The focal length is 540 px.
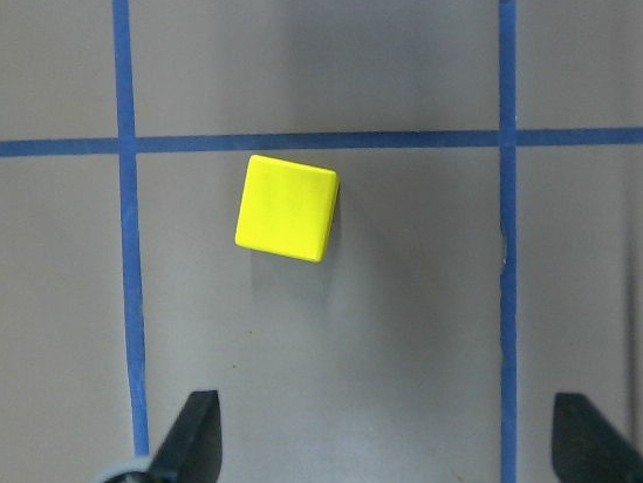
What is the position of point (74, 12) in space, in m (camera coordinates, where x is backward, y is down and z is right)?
(-0.336, -0.142, -0.153)

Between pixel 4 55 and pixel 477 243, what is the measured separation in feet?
1.044

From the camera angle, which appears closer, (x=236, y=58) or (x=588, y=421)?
(x=588, y=421)

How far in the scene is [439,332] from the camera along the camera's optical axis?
342 mm

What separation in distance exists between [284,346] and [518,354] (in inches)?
5.80

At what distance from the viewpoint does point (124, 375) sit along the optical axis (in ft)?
1.160

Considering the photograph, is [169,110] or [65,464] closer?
[169,110]

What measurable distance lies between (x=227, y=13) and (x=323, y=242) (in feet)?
0.514

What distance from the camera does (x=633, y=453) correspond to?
0.375ft

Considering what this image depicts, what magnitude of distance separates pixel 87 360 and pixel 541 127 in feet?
1.057

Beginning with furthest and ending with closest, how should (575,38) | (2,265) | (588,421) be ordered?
(2,265) > (575,38) > (588,421)

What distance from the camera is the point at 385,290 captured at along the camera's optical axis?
0.342m

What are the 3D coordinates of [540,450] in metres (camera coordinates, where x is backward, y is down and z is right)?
(-0.343, 0.132, 0.138)

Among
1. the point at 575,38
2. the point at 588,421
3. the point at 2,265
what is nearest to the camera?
the point at 588,421

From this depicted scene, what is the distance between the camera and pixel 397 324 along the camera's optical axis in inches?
13.50

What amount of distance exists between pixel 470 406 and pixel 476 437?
21mm

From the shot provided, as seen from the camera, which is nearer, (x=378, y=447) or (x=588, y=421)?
(x=588, y=421)

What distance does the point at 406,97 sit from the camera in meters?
0.332

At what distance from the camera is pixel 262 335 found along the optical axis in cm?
34.7

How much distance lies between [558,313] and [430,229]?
0.095 metres

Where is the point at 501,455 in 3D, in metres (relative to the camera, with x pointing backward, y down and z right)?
(-0.345, 0.135, 0.114)

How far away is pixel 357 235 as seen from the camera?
0.340 m

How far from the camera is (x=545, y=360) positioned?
339mm
